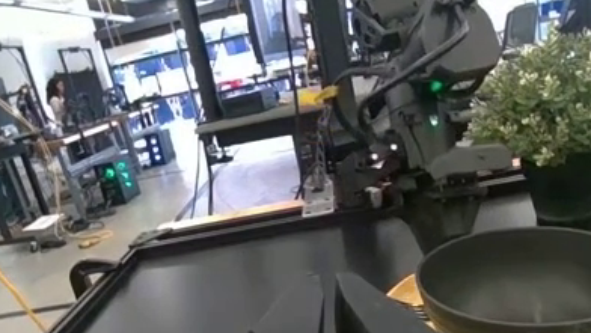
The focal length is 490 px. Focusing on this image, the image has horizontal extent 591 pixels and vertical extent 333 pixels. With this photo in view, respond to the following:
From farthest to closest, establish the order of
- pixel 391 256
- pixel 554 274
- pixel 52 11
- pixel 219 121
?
pixel 52 11 → pixel 219 121 → pixel 391 256 → pixel 554 274

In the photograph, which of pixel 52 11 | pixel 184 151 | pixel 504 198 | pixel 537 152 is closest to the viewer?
pixel 537 152

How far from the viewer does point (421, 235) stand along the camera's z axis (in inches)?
18.46

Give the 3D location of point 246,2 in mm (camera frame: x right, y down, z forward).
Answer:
(-108, -358, 1104)

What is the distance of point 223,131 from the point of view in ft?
3.98

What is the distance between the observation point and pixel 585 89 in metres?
0.52

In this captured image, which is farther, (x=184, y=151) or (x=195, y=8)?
(x=184, y=151)

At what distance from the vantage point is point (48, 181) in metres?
4.67

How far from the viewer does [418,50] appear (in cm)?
42.1

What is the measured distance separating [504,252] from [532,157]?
189 millimetres

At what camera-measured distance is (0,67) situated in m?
4.25

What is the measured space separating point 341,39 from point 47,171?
459.1 cm

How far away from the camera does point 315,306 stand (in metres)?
0.09

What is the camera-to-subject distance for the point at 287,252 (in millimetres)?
686

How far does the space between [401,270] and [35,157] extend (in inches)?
186.54

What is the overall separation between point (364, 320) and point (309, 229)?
68.0 centimetres

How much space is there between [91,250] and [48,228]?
676 millimetres

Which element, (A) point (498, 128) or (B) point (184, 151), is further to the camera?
(B) point (184, 151)

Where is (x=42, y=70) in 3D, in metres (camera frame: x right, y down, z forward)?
(-2.636, -1.000, 5.128)

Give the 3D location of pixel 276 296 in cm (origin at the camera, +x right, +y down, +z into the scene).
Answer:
(-2.2, 15.3, 56.2)

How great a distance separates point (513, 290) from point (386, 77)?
22.9cm

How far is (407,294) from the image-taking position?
457mm
